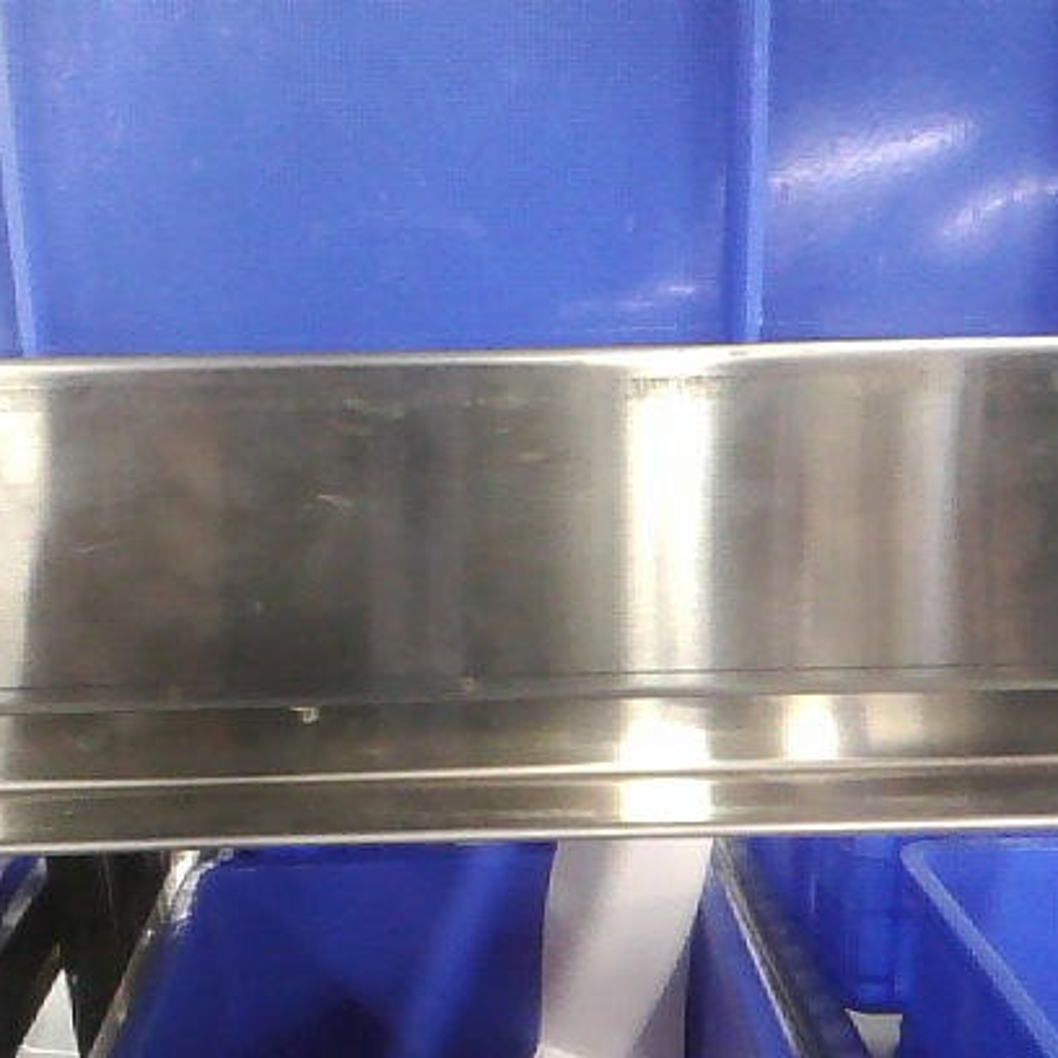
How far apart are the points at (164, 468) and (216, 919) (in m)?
0.665
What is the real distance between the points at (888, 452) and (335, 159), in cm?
11.9
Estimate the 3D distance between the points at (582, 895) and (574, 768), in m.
0.577
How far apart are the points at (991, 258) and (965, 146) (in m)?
0.022
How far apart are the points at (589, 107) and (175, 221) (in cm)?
8.2
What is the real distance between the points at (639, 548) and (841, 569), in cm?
4.0
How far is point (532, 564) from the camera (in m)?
0.248
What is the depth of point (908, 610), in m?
0.251
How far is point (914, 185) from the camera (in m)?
0.247
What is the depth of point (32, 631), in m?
0.248
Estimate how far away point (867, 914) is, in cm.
97.1
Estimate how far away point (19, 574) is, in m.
0.246
